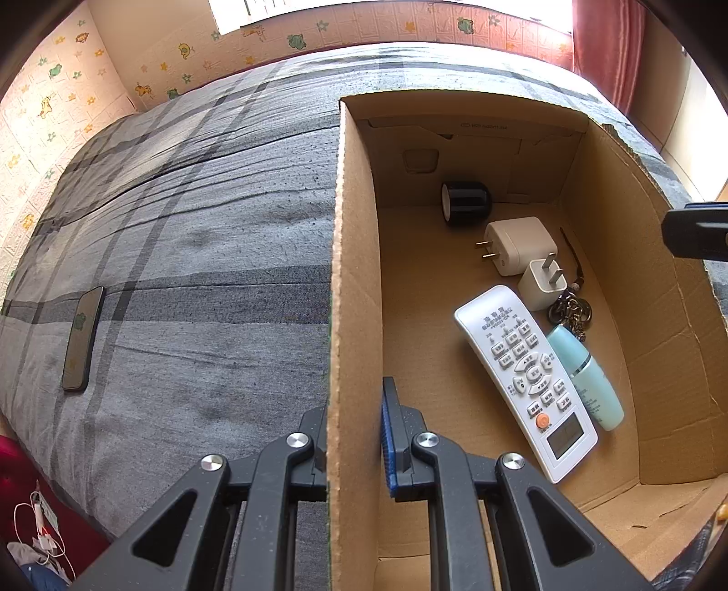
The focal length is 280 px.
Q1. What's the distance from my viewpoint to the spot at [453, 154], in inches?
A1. It's roughly 7.6 inches from the lens.

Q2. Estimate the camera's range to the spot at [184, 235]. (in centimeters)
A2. About 27.4 centimeters.

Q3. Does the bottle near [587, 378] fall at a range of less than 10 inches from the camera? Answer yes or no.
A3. yes

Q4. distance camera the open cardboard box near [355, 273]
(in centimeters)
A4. It's 9.8 centimeters away.

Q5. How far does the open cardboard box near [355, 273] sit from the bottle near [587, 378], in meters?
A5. The distance is about 0.162 meters.

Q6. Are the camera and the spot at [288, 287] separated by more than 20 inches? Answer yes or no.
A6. no

